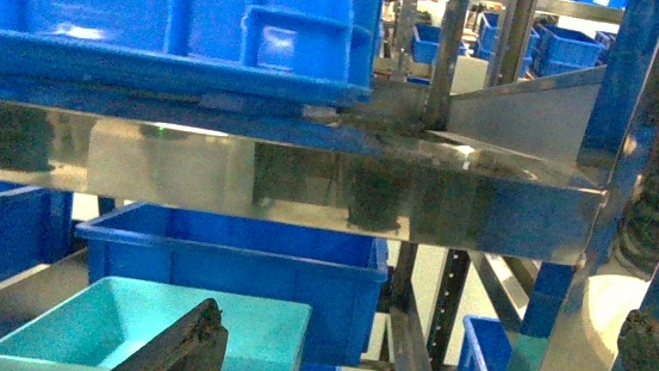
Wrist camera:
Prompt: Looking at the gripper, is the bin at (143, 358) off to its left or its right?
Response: left

